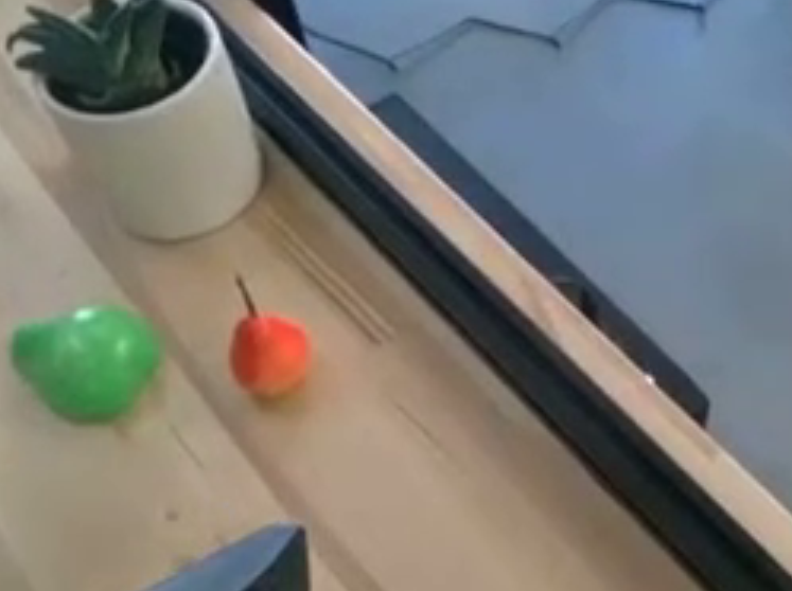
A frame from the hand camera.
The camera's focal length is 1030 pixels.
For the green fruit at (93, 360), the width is 0.052 metres.
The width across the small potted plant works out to 0.073 metres.
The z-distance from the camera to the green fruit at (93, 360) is 0.400 metres.
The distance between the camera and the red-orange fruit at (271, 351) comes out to 0.394 metres.
